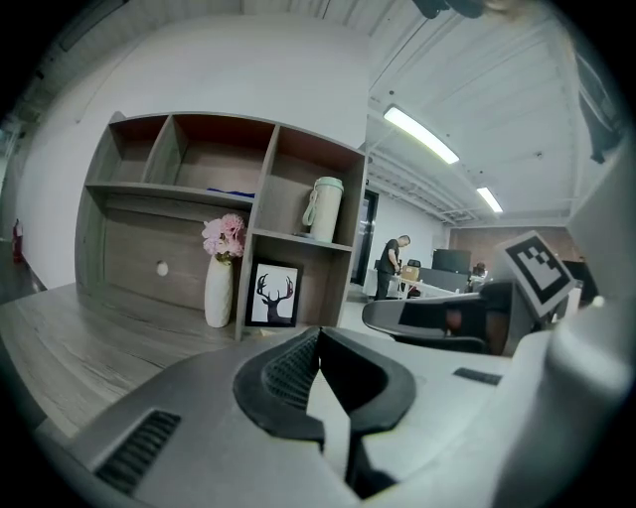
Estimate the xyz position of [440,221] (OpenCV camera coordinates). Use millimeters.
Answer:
(3896, -1015, 3878)

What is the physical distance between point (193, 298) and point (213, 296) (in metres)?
0.140

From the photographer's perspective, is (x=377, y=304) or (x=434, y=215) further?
(x=434, y=215)

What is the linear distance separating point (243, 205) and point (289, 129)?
0.741 ft

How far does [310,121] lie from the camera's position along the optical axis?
1.451ft

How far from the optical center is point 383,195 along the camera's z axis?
3.365 meters

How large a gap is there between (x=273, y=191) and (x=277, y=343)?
443 mm

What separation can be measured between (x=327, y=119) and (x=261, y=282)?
63.2 cm

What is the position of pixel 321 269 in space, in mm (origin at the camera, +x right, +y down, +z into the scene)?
(16, 52, 494)

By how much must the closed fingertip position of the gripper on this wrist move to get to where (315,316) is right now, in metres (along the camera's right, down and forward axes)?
(-0.012, 0.163, 0.388)

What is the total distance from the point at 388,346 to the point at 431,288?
239.1 cm

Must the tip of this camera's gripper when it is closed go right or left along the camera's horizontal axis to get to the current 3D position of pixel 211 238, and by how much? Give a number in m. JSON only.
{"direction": "left", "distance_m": 0.246}

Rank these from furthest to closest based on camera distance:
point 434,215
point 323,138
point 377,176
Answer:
point 434,215, point 377,176, point 323,138

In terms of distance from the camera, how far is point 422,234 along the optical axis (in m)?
3.705

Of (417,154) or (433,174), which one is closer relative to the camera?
(417,154)

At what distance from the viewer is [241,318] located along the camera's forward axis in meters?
0.320

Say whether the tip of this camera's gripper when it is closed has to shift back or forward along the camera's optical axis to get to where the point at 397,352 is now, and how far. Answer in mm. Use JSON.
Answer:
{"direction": "back", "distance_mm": 51}

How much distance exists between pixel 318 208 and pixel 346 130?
38.3cm

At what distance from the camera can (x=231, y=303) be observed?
1.210 feet

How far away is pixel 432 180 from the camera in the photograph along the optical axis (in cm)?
245.5

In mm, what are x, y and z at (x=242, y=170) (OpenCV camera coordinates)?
(-227, -259, 400)

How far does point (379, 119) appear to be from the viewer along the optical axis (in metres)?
1.512

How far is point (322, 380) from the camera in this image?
9.69 inches

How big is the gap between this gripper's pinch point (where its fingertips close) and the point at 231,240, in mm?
307

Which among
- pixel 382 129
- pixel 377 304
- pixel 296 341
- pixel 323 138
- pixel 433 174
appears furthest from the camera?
pixel 433 174

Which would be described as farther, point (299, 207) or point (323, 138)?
point (299, 207)

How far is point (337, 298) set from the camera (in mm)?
409
